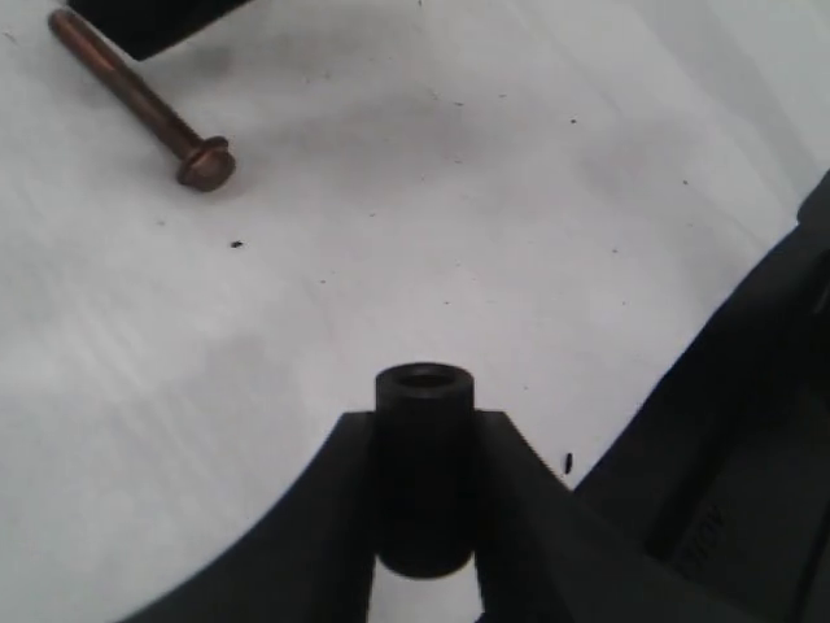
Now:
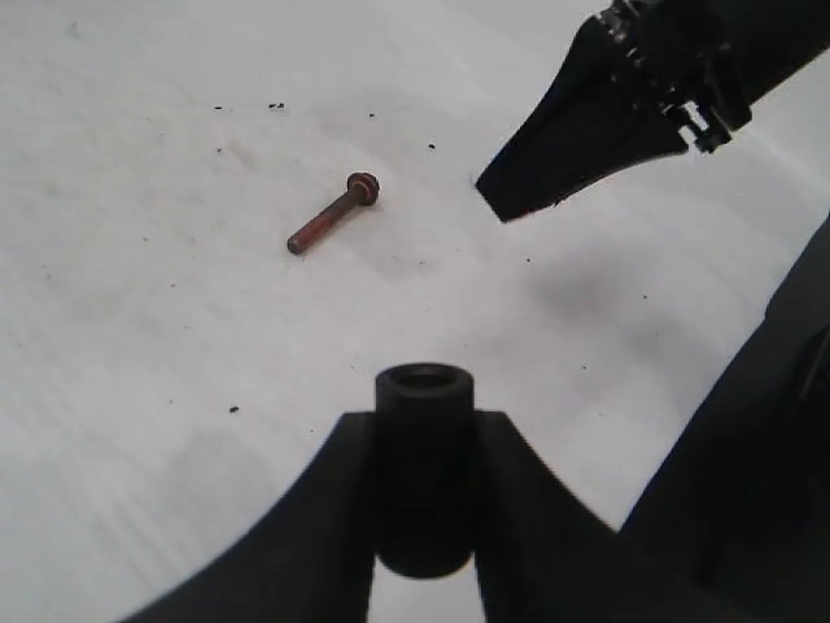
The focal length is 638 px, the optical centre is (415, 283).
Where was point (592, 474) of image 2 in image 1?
[606, 362]
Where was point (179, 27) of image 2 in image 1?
out of view
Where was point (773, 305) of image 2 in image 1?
[806, 209]
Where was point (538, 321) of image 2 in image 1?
[573, 190]
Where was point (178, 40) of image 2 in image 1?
out of view
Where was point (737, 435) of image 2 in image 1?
[751, 339]
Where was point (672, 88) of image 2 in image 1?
moved
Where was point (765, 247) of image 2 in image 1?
[807, 146]
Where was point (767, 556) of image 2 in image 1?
[761, 463]
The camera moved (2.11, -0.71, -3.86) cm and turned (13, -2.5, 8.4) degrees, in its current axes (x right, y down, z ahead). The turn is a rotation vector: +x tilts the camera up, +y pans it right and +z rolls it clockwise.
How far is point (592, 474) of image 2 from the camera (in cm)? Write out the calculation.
Match in image 1: (606, 362)
Lens distortion: small
Without the rotation = (606, 362) rotated by (-13, 2.5, -8.4) degrees = (669, 484)
Parallax in x = 669 - 592 = 77 px
Pixels from centre = 669 - 415 = 254 px
Depth = (focal length × move right - pixels from centre × move ahead) / parallax = (638 × 2.11 - 254 × (-3.86)) / 77 = (1346.18 - (-980.44)) / 77 = 2326.62 / 77 = 30.2 cm
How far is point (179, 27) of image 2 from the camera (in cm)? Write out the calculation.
Match in image 1: out of view, so can't triangulate
Depth ≈ 40.2 cm
